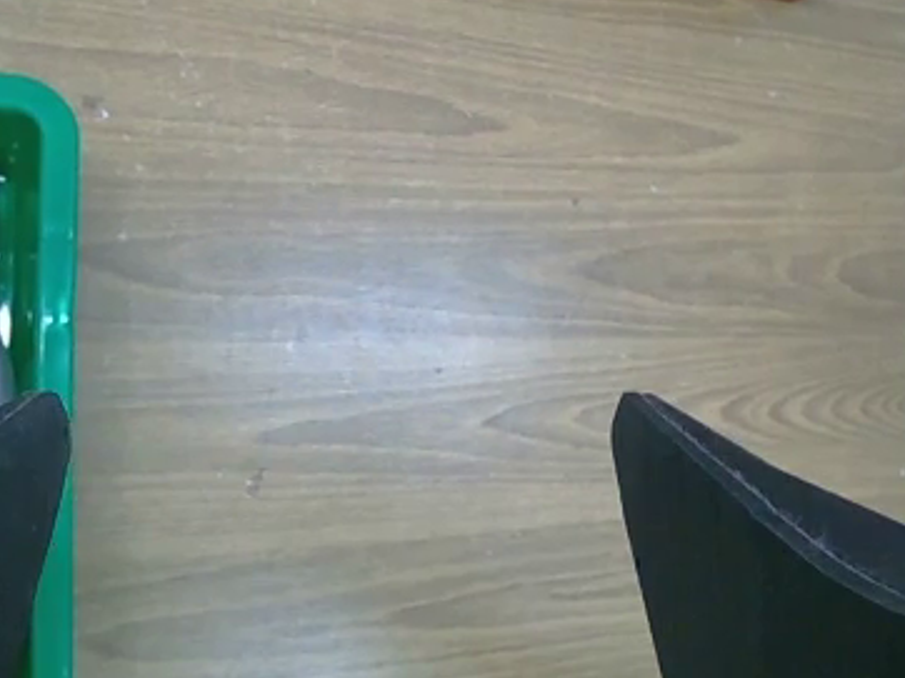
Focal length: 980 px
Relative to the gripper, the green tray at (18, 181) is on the left.
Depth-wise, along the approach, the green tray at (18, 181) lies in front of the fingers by 156 millimetres.
